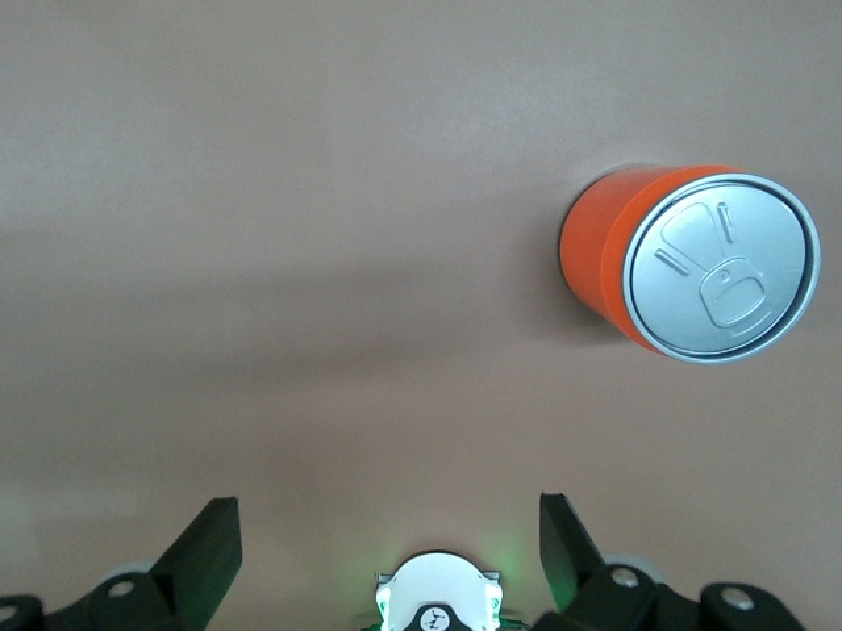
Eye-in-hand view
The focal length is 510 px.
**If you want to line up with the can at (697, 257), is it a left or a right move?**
right

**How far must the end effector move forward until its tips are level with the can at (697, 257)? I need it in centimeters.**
26.5

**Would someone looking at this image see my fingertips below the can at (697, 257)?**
yes

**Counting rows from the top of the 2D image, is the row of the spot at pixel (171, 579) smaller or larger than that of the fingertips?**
larger

